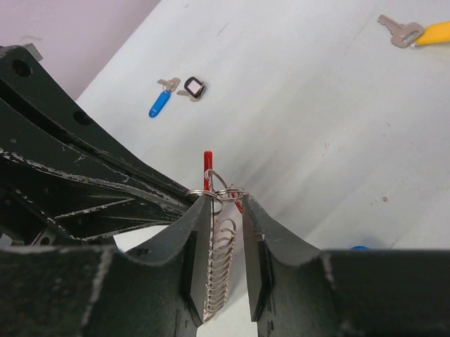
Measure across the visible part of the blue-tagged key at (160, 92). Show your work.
Real size ≈ 6.3 cm
Edges: (148, 113), (169, 80)
Size in pixels = √((169 - 148)² + (113 - 80)²) = 39 px
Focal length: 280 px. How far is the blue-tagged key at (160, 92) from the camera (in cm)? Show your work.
Depth = focal length · real size / size in pixels = 280 · 6.3 / 39 = 45.2 cm
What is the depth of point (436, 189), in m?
0.199
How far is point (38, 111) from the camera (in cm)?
12.8
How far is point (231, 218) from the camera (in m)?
0.278
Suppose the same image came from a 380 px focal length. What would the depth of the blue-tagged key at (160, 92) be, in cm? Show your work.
Depth = focal length · real size / size in pixels = 380 · 6.3 / 39 = 61.4 cm
